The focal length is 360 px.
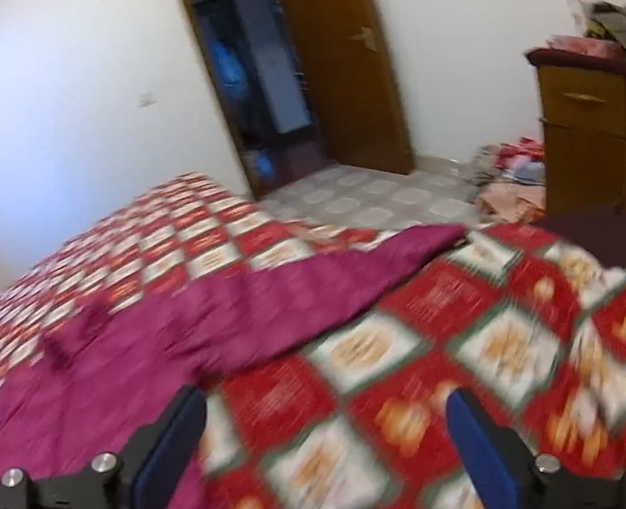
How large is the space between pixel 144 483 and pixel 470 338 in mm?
253

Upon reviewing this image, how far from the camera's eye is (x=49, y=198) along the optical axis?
1.622m

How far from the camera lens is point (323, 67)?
2.237 meters

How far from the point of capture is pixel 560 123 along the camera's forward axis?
731 millimetres

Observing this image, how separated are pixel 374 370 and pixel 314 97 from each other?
2.601 metres

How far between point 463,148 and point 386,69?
0.625 metres

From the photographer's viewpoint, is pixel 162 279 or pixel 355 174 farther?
pixel 355 174

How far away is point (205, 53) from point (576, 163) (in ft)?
6.606

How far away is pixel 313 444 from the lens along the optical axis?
233 millimetres

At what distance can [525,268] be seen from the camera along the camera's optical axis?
28.0cm

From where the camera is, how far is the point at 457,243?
14.31 inches

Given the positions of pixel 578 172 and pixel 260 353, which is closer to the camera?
pixel 260 353

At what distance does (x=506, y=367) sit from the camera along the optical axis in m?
0.221

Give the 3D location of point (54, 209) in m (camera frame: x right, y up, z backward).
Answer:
(-1.487, 0.311, -1.653)

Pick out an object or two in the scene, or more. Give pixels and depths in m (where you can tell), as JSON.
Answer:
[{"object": "wooden dresser", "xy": [623, 143]}, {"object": "open wooden door", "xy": [338, 46], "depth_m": 1.984}]

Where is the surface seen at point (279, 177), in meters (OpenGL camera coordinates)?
(-0.257, 0.587, -2.672)

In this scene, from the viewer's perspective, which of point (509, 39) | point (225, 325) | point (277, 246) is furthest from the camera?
point (509, 39)

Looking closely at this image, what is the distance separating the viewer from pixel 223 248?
580 mm
